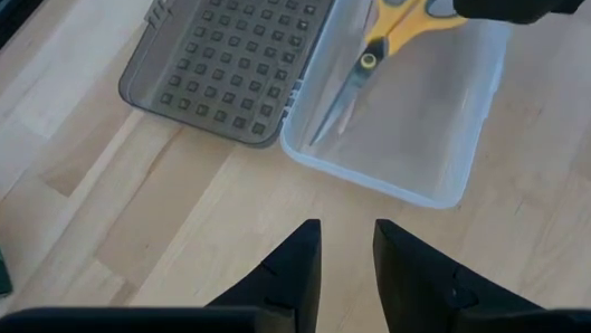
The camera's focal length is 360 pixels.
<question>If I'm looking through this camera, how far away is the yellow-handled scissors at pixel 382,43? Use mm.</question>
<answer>279 millimetres</answer>
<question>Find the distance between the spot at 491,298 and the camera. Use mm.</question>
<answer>60 millimetres</answer>
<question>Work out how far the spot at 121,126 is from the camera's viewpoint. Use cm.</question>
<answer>31.4 centimetres</answer>
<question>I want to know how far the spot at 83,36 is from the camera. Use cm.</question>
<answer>34.2 centimetres</answer>
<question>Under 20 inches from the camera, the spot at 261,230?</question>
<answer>yes</answer>
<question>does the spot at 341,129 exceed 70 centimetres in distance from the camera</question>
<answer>no</answer>
